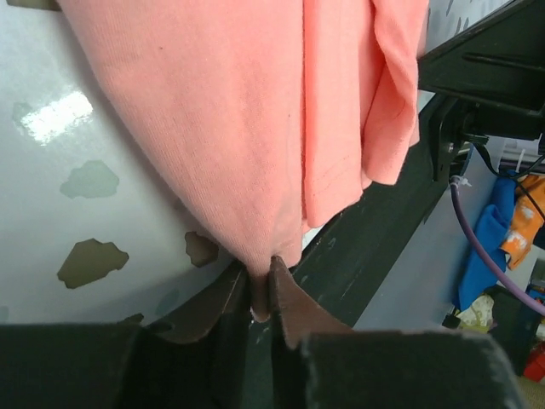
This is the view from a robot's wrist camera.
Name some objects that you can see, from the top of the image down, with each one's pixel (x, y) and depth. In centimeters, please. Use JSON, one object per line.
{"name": "orange cloth", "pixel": [525, 223], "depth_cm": 63.2}
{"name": "blue cloth", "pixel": [491, 228], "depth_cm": 60.2}

